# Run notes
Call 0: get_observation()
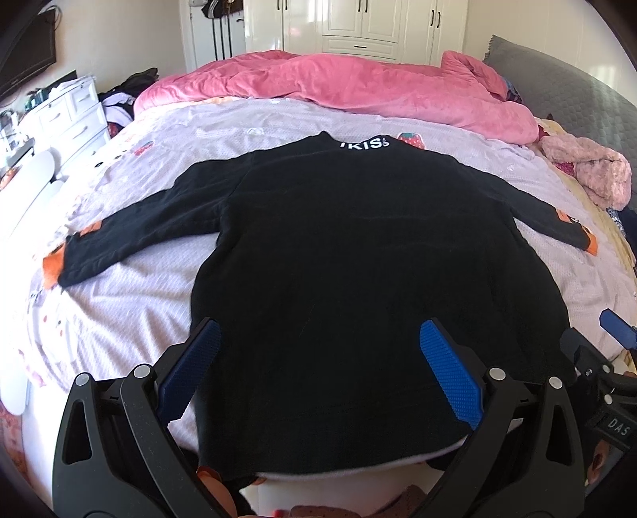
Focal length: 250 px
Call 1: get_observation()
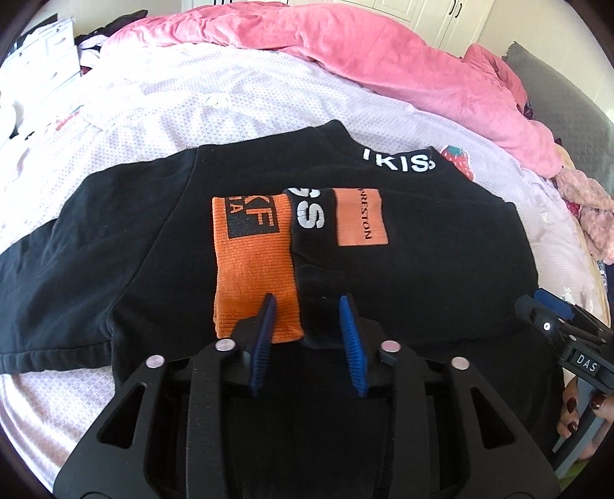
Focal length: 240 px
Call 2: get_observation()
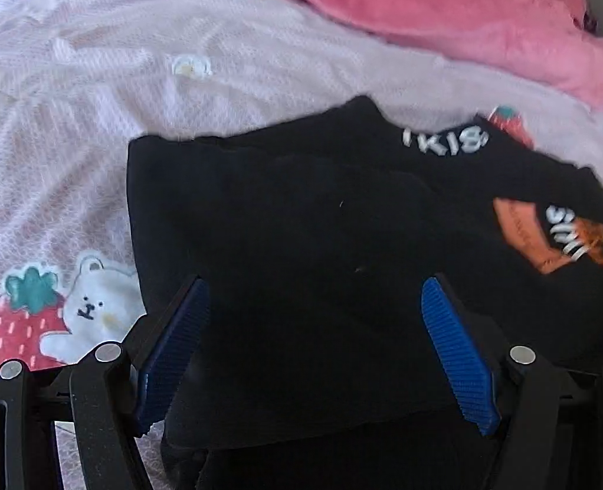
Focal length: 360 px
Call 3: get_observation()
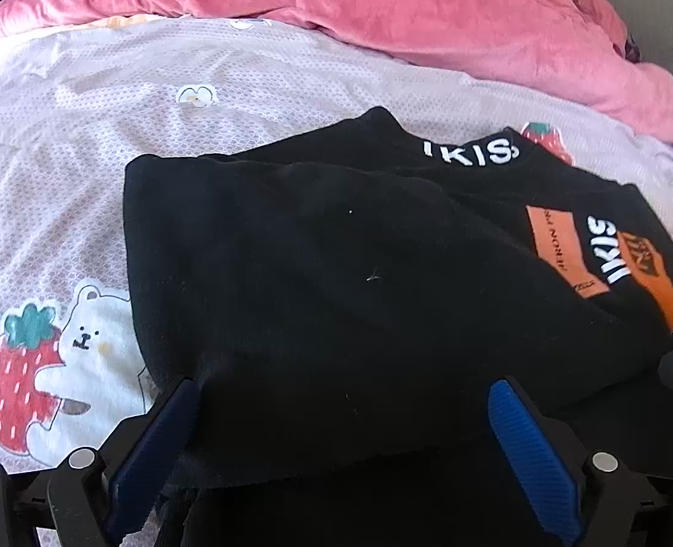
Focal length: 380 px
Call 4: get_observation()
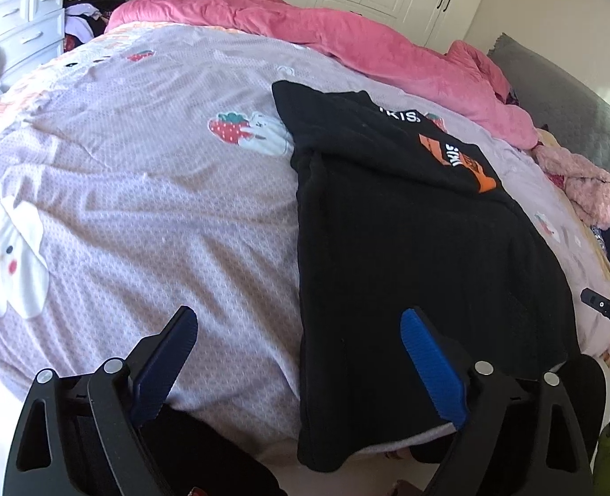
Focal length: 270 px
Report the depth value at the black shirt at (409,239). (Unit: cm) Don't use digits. twenty-two centimetres
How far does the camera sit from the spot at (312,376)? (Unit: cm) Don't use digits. fourteen centimetres
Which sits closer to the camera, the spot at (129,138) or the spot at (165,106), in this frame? the spot at (129,138)
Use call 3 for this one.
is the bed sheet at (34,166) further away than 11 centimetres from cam yes
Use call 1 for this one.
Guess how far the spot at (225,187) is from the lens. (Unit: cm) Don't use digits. fifteen centimetres
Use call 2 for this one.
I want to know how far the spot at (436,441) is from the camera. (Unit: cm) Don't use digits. thirteen centimetres
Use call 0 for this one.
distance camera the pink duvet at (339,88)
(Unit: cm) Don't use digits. fifty-two centimetres
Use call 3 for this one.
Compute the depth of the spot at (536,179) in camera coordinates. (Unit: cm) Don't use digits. twenty-five centimetres
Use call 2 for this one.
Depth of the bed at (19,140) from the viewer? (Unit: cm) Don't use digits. eighteen centimetres
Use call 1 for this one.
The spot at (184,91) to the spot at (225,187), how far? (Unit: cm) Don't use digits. eighteen centimetres
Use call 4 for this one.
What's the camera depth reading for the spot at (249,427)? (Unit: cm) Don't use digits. fourteen centimetres
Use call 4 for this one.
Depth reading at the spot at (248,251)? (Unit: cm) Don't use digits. eighteen centimetres
